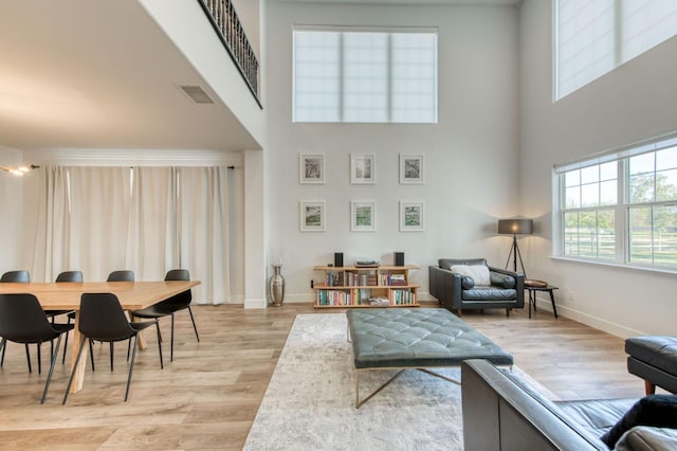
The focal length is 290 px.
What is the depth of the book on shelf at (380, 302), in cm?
461.7
